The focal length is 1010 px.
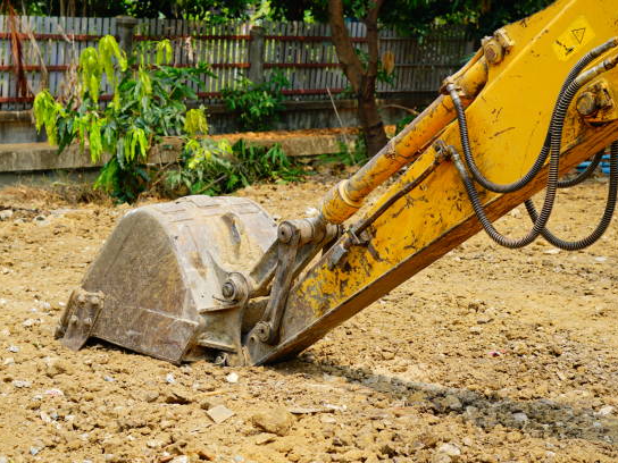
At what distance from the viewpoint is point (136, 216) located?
17.3 ft

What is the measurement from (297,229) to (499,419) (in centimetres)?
129

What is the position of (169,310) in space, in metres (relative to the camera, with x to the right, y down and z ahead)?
(-0.70, 0.40, 5.10)

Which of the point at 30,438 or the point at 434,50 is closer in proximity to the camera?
the point at 30,438

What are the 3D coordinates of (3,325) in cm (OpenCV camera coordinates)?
(-176, 54, 580)

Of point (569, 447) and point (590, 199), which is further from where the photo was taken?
point (590, 199)

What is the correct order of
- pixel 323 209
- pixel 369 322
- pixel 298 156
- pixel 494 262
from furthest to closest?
1. pixel 298 156
2. pixel 494 262
3. pixel 369 322
4. pixel 323 209

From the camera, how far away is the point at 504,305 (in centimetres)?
665

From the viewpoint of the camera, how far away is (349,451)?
416 centimetres

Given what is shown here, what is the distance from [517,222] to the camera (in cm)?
918

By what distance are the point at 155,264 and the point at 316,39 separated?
9.53m

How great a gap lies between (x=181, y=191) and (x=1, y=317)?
4507 millimetres

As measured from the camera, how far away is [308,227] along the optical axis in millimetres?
4855

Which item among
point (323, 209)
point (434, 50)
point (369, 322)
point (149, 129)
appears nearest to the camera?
point (323, 209)

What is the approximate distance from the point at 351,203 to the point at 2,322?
2.43 meters

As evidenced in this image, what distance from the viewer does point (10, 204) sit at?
9.66 meters

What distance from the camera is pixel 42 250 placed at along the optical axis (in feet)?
26.1

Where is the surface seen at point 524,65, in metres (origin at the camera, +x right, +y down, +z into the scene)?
(0.82, -0.64, 3.86)

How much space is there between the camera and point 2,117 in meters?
10.5

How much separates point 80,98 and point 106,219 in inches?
64.1

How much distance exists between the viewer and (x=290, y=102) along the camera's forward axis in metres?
13.6

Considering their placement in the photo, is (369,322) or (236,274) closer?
(236,274)

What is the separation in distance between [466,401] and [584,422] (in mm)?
575
